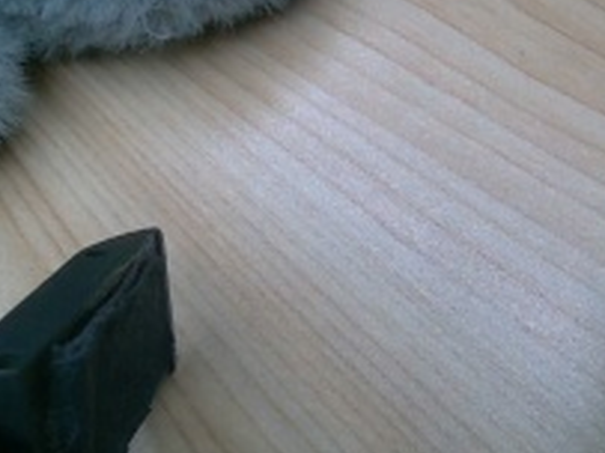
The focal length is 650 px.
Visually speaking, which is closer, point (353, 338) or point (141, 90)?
point (353, 338)

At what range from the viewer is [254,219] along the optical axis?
0.12m

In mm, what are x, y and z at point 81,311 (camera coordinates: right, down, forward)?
(-23, 9, 71)

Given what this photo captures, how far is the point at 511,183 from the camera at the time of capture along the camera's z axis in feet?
0.37

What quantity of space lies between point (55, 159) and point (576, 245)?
95mm

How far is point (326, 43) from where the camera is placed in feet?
0.43

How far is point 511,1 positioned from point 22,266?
108 millimetres

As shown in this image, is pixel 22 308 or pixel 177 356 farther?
pixel 177 356

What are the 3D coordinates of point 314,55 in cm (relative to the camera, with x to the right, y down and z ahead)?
(0.3, -3.5, 13.1)

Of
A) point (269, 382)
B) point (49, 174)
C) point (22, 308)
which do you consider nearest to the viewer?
point (22, 308)

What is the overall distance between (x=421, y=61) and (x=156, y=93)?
53 mm

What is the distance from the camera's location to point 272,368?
0.10m

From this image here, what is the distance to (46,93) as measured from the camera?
0.433 ft

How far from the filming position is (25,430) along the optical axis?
62 mm

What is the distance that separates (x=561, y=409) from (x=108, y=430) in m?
0.06

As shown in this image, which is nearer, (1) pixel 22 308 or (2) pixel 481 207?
(1) pixel 22 308

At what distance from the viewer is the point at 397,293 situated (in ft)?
0.35

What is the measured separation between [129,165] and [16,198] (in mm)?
20

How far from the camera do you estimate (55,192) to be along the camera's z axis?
121mm

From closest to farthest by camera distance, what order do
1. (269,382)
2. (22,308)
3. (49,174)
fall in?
(22,308) < (269,382) < (49,174)

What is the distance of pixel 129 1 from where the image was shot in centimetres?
12.1

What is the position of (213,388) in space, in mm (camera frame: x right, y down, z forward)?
(-13, 25, 102)

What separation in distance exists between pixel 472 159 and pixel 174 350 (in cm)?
6.1
